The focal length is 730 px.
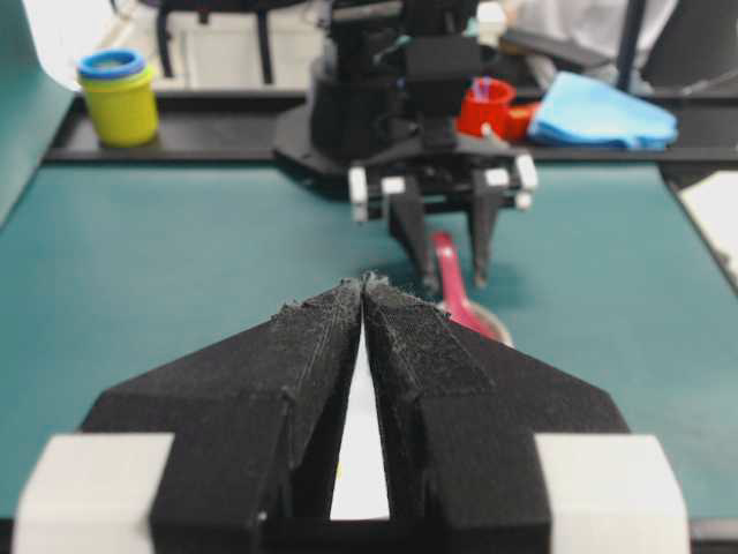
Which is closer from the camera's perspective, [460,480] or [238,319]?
[460,480]

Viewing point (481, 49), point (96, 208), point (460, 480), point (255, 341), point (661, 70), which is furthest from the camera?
point (661, 70)

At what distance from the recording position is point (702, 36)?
4.463 feet

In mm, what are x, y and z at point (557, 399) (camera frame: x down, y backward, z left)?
(12, -66, -18)

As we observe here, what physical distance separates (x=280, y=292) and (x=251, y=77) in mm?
2042

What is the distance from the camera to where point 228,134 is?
0.82 m

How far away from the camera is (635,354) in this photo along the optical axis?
53.7cm

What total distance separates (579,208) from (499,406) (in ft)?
2.20

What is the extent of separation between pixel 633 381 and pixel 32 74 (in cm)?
68.9

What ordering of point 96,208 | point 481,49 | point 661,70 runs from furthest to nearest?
1. point 661,70
2. point 96,208
3. point 481,49

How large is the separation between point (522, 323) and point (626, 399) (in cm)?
9.7

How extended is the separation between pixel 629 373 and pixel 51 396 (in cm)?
40.2

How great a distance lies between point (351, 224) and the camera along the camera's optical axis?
67.0 centimetres

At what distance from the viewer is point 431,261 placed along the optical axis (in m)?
0.52

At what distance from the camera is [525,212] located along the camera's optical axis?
69.3 centimetres

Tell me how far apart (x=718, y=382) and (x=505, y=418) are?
0.52 m

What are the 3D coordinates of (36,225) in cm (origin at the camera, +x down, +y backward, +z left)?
(-4.2, -66.0, 28.8)

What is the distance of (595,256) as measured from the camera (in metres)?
0.64

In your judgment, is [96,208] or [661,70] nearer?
[96,208]

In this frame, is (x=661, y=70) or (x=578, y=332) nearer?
(x=578, y=332)

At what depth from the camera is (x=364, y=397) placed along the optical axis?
0.46m

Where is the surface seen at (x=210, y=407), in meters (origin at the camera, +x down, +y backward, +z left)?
(0.012, -0.062, 0.012)

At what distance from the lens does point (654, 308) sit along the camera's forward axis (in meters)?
0.58
